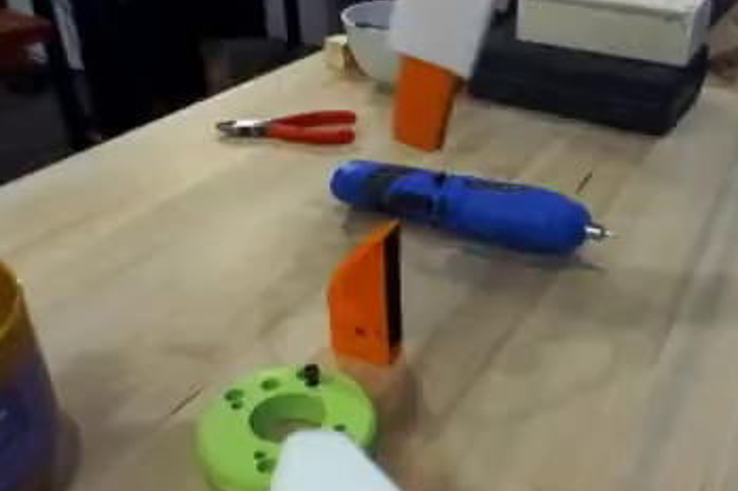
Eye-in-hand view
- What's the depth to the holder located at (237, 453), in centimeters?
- 36.6 cm.
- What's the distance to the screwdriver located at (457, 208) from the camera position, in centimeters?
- The depth is 56.6 cm.
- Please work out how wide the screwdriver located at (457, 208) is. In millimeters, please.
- Probably around 47 mm.
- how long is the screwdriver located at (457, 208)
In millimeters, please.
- Looks like 216 mm.
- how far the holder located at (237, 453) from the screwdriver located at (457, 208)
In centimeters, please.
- It's about 27.0 cm.
